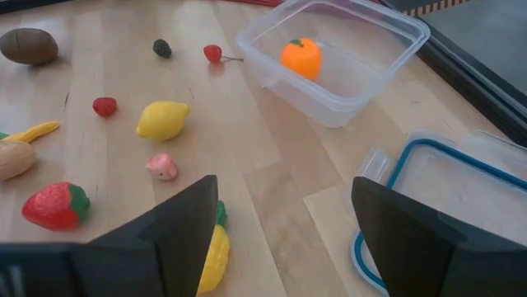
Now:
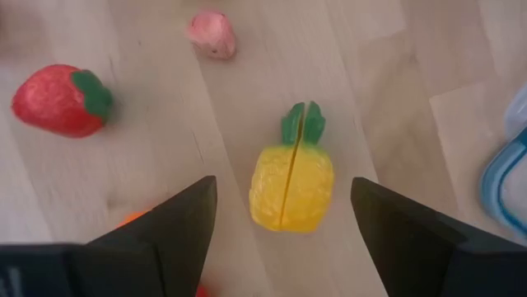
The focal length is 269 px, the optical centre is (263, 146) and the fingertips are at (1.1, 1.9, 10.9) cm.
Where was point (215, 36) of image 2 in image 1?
[161, 165]
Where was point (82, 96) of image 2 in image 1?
[70, 197]
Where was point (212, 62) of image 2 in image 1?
[161, 183]
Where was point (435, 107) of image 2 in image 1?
[307, 203]
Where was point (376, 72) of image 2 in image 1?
[266, 184]
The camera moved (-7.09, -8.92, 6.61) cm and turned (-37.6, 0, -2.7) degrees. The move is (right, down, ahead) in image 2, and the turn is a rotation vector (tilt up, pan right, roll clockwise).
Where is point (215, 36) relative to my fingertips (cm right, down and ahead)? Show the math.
Same point in image 1: (161, 165)
Lens distortion: small
Without the rotation = (161, 165) rotated by (37.6, 0, 2.7) degrees = (144, -39)
Parallax in y = -39 - 36 = -75 px
Pixels from centre = -39 - 146 = -185 px
Depth = (focal length * move down - pixels from centre * move ahead) / parallax = (269 * (-8.92) - (-185) * 6.61) / (-75) = (-2399.48 - (-1222.85)) / (-75) = -1176.63 / (-75) = 15.7 cm
Right of the camera = (x - centre x) * depth / focal length = (215 - 263) * 15.7 / 269 = -2.8 cm
Down from the camera = (y - centre y) * depth / focal length = (36 - 146) * 15.7 / 269 = -6.4 cm
Offset = (right, down, depth) - fingertips = (-2.8, -6.4, 15.7) - (1.1, 1.9, 10.9) = (-3.9, -8.3, 4.8) cm
Between the fingers? no
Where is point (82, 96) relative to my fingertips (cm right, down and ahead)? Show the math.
Same point in image 1: (70, 197)
Lens distortion: small
Without the rotation = (70, 197) rotated by (37.6, 0, 2.7) degrees = (50, -1)
Parallax in y = -1 - 96 = -97 px
Pixels from centre = -1 - 146 = -147 px
Depth = (focal length * move down - pixels from centre * move ahead) / parallax = (269 * (-8.92) - (-147) * 6.61) / (-97) = (-2399.48 - (-971.67)) / (-97) = -1427.81 / (-97) = 14.7 cm
Right of the camera = (x - centre x) * depth / focal length = (82 - 263) * 14.7 / 269 = -9.9 cm
Down from the camera = (y - centre y) * depth / focal length = (96 - 146) * 14.7 / 269 = -2.7 cm
Offset = (right, down, depth) - fingertips = (-9.9, -2.7, 14.7) - (1.1, 1.9, 10.9) = (-11.0, -4.6, 3.8) cm
Between the fingers? no
